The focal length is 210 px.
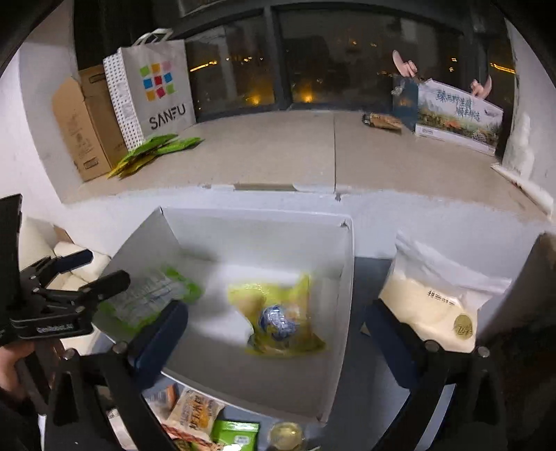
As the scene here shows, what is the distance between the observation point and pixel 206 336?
256mm

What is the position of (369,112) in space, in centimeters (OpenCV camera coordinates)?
(32.2, -43.2, 57.4)

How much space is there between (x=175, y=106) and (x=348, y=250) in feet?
2.550

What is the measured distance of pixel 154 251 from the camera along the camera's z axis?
0.298 metres

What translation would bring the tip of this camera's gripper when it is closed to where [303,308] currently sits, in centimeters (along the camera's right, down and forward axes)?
(3.3, 4.1, 10.4)

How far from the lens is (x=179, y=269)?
1.142 feet

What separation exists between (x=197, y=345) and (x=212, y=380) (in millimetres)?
55

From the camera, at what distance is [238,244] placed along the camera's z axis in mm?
301

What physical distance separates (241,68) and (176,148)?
433mm

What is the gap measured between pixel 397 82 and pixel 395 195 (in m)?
0.499

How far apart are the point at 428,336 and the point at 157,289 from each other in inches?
12.82

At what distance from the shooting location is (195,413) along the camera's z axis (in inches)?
6.37

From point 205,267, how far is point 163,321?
0.883 feet

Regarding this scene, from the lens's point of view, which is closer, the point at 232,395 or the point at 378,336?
the point at 378,336

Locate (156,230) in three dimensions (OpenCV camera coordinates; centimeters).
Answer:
(-18.3, -1.5, 30.0)

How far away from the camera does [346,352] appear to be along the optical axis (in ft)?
0.724

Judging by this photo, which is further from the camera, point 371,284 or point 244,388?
point 371,284

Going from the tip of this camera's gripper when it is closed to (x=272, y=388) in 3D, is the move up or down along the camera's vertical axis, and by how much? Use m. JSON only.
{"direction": "down", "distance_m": 0.132}

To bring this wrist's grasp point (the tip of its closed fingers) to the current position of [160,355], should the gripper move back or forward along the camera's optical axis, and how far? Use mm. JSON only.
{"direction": "back", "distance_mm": 56}

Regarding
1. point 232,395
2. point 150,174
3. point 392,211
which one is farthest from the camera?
point 150,174

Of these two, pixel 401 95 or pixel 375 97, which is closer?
pixel 401 95

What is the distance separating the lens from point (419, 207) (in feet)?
0.761

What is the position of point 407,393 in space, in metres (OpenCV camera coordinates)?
(0.156, 0.179, 0.164)

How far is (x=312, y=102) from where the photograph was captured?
63.1 centimetres

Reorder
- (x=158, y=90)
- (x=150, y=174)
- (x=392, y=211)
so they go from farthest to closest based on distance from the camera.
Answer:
(x=158, y=90)
(x=150, y=174)
(x=392, y=211)

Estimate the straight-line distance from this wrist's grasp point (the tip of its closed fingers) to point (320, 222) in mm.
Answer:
132

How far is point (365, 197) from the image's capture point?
24.8 cm
